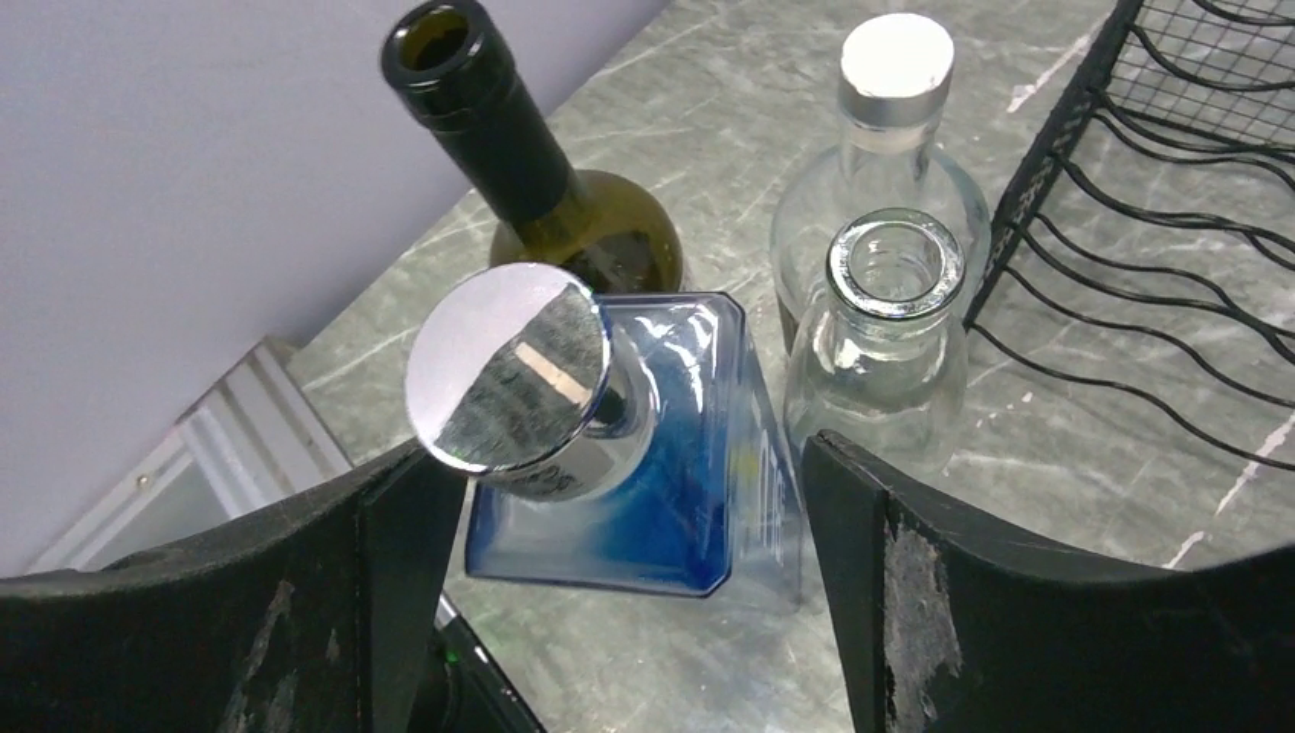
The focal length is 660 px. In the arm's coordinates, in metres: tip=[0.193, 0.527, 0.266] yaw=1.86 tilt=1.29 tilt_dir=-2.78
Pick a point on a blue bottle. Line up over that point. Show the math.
Blue bottle: at (587, 396)
Going straight down, the gripper lands at: (633, 446)
Offset right in the image ≈ 0.010 m (measured parallel to the ground, though from here the point appears left of the landing spot)
Offset up in the image ≈ -0.010 m (measured parallel to the ground, though from here the point appears above the landing spot)
Image right, in the arm's axes = (cos(yaw), sin(yaw)) = (cos(1.86), sin(1.86)) = (-0.285, 0.958)
Image up, in the arm's axes = (-sin(yaw), cos(yaw)) = (-0.958, -0.285)
Move = offset right × image right + offset up × image up = 0.010 × (-0.285, 0.958) + (-0.010) × (-0.958, -0.285) = (0.007, 0.012) m
New position = tip + move = (0.193, 0.527) + (0.007, 0.012) = (0.200, 0.539) m
Length of the move = √(0.007² + 0.012²) = 0.014 m
Lined up before moving (within 0.02 m)? 0.014 < 0.02, so yes
